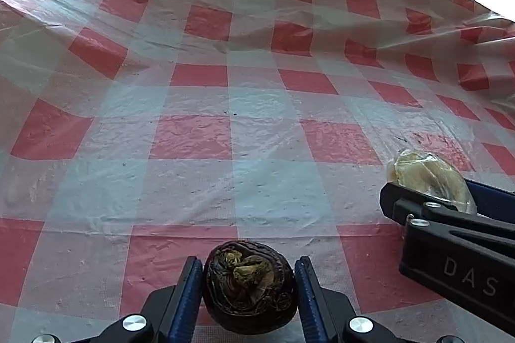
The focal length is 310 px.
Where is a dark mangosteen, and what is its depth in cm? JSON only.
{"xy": [250, 293], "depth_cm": 10.6}
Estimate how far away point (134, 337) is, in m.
0.07
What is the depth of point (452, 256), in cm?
8.1
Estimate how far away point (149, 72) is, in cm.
29.0
